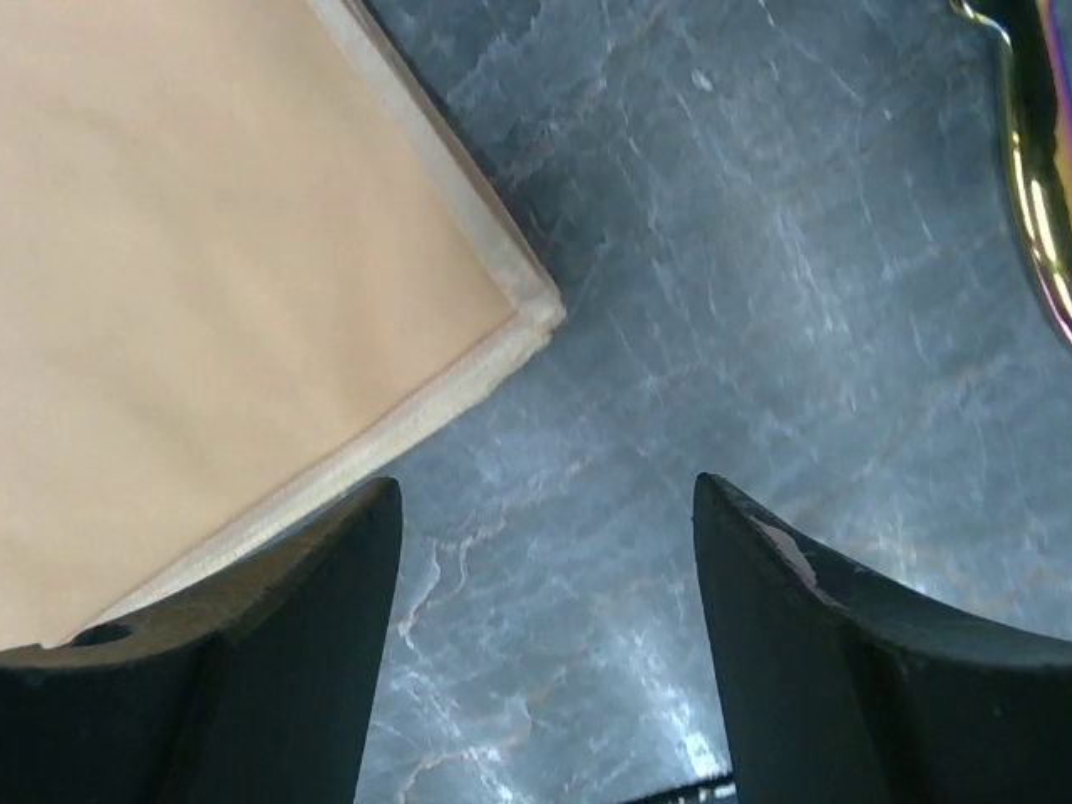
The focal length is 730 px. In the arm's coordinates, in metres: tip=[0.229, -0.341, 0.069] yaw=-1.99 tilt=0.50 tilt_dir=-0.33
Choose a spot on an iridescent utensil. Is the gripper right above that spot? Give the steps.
Iridescent utensil: at (1046, 166)
Where the gripper would land: (554, 390)
Error right in the image ≈ 0.119 m
Error up in the image ≈ 0.061 m
Image right, in the arm's axes = (cos(yaw), sin(yaw)) = (cos(-1.99), sin(-1.99)) = (-0.407, -0.913)
Image up, in the arm's axes = (-sin(yaw), cos(yaw)) = (0.913, -0.407)
Move = error right × image right + error up × image up = 0.119 × (-0.407, -0.913) + 0.061 × (0.913, -0.407) = (0.007, -0.133) m
New position = tip + move = (0.229, -0.341) + (0.007, -0.133) = (0.236, -0.474) m
Distance to move = √(0.007² + (-0.133)²) = 0.133 m
Lined up (within 0.02 m)? 0.133 ≥ 0.02, so no
